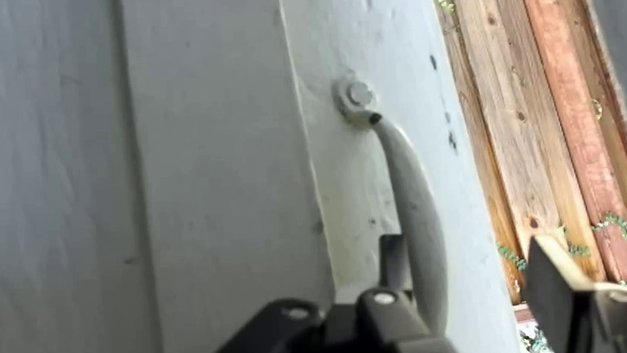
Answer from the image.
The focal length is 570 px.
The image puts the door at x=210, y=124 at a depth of 17.1 centimetres.
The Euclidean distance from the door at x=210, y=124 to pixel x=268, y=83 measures 2.3 centimetres.
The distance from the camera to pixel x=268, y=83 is 18.0 centimetres.
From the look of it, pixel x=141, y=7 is 17.6 centimetres from the camera.
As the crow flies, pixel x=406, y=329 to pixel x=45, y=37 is 12.8 centimetres.
